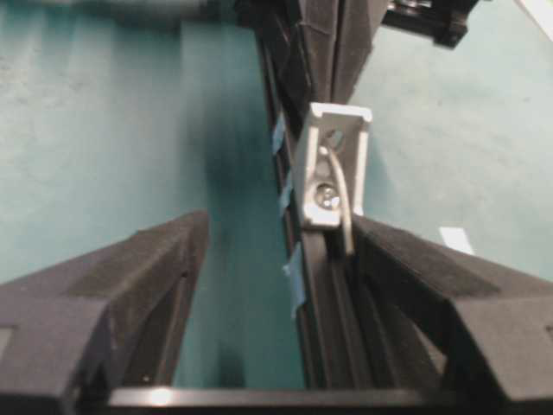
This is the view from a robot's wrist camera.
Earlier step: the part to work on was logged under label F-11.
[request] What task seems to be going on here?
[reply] Possibly assembling or handling a small part
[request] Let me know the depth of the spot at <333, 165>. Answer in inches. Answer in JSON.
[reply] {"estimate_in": 6.8}
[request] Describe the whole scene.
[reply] Dark, blurry gripper fingers are at the lower left and right, above a pale greenish surface. Near the middle, a small white block with a screw-like metal part sits on a long dark strip, with a thin pale strand across its front. More dark parts are at the top of the view.
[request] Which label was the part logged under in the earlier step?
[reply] F-11
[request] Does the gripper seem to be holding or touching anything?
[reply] It may be touching the dark strip beside its right finger, but a firm grip isn't clear from this view.
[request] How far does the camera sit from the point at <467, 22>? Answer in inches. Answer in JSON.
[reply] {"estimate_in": 14.3}
